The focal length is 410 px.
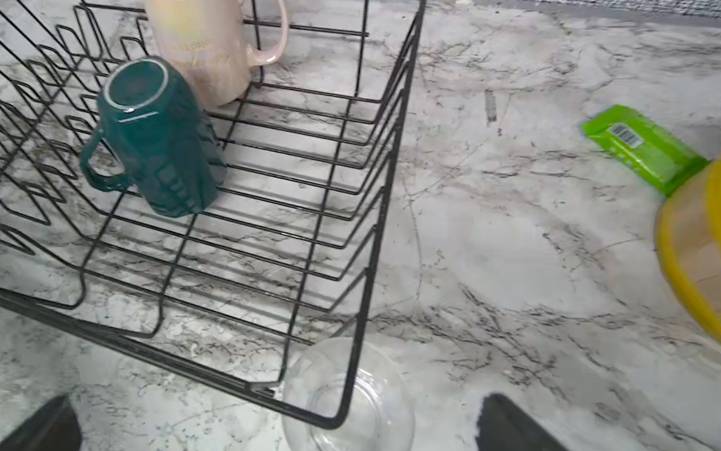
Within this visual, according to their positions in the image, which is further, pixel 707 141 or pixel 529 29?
pixel 529 29

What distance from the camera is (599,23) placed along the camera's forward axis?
1.668 feet

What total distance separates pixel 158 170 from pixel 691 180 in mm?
412

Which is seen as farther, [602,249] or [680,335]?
[602,249]

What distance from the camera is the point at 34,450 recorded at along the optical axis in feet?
0.235

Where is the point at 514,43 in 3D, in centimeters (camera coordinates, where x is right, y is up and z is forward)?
(16.7, 19.3, 48.9)

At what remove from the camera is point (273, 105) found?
42.8 centimetres

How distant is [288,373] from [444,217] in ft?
0.607

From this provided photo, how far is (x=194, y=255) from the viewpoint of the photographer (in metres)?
0.354

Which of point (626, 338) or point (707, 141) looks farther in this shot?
point (707, 141)

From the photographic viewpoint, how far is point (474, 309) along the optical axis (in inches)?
13.89

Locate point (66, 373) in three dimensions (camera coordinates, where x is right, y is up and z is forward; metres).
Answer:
(-0.243, -0.115, 0.303)

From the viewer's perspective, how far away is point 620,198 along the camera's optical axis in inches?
15.94

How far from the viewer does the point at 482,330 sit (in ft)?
1.134

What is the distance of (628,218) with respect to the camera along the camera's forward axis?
0.397 meters

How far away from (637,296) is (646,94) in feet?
0.689

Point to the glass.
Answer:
[347, 424]

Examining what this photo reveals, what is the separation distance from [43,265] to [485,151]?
0.439 m
